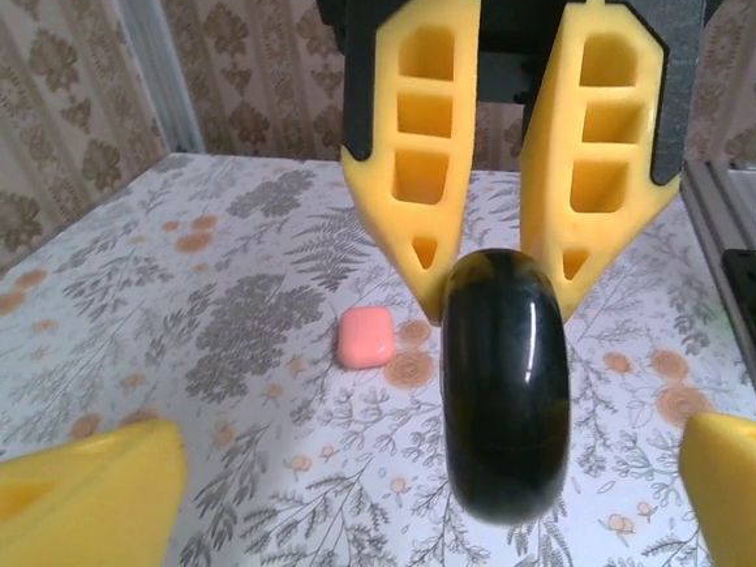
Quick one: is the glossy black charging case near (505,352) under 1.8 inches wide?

Yep

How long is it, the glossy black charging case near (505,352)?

~4.5 centimeters

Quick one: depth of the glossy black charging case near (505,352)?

~7.5 centimeters

